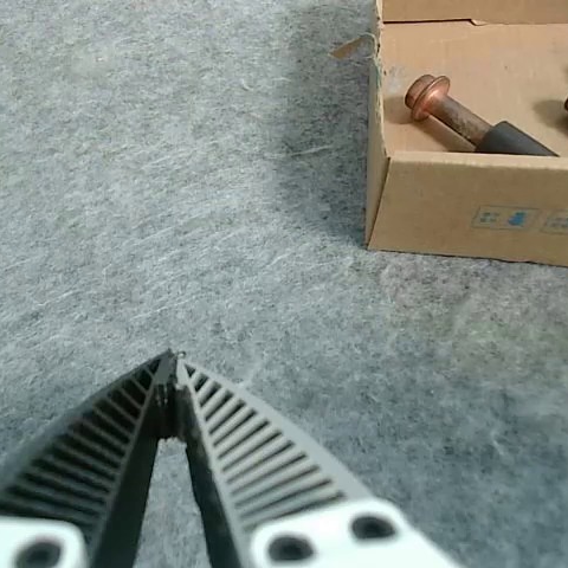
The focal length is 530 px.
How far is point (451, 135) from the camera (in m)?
0.232
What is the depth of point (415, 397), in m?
0.177
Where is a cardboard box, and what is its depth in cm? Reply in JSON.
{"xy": [509, 53], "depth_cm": 25.5}
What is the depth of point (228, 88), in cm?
27.3
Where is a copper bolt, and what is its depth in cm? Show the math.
Position in the image: (427, 99)
Edges: (415, 83), (476, 145)
Span in the image = √((476 - 415)² + (145 - 83)²) = 87 px
True span ≈ 3.8 cm
Depth = focal length · true span / span in the image = 530 · 3.8 / 87 = 23.1 cm
